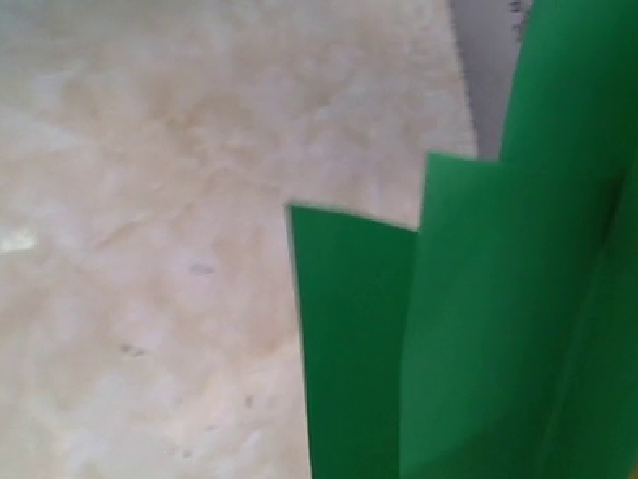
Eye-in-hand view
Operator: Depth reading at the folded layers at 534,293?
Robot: About 10.2 cm.
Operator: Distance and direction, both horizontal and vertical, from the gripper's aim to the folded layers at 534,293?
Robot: 3.7 cm to the right, 1.3 cm up.
